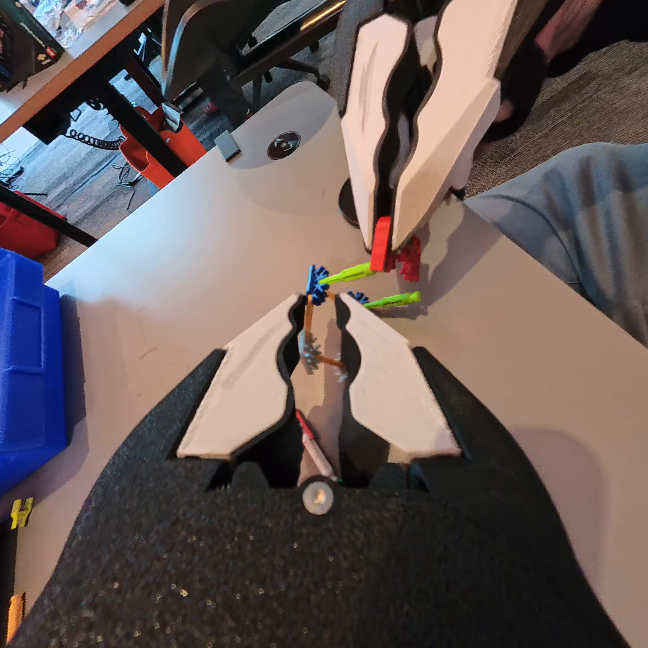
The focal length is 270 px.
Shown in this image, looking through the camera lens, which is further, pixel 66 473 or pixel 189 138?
pixel 189 138

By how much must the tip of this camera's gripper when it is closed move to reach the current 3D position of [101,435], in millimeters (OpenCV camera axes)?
(-178, 105, 65)

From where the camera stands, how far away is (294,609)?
39 mm

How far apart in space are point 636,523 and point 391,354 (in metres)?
0.12

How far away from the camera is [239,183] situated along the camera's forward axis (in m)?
0.27

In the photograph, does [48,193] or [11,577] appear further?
[48,193]

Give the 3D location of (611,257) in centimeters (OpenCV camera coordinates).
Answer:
(28.3, -6.6, 26.8)

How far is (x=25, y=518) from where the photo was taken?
0.694 ft

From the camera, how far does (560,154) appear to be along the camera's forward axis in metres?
0.34

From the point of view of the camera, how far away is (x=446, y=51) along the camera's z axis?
0.10 meters

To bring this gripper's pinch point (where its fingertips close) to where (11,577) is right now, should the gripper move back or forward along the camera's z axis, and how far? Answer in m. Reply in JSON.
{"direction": "forward", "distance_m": 0.048}

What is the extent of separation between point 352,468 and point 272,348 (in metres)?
0.09

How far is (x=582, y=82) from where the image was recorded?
0.97 meters

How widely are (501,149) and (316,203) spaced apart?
1.14m

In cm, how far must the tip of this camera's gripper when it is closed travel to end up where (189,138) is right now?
160.5

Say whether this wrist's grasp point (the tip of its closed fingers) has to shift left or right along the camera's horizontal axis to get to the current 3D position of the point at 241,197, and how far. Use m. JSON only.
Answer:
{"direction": "left", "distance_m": 0.078}

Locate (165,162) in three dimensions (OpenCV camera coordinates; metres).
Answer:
(-0.702, -0.717, 1.207)

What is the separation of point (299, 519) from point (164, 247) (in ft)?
0.96

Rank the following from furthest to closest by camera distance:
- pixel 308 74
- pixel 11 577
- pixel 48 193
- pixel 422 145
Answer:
pixel 48 193 > pixel 308 74 > pixel 11 577 > pixel 422 145

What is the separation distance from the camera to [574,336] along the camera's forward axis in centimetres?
13.3

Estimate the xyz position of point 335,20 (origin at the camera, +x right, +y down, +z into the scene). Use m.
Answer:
(0.009, -0.225, 0.202)

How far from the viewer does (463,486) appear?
5.7cm

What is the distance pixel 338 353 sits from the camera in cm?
17.2

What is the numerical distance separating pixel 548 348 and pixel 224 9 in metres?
0.28

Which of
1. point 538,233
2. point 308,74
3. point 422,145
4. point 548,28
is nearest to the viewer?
point 422,145

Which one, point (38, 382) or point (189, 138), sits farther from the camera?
point (189, 138)

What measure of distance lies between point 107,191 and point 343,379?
8.322ft
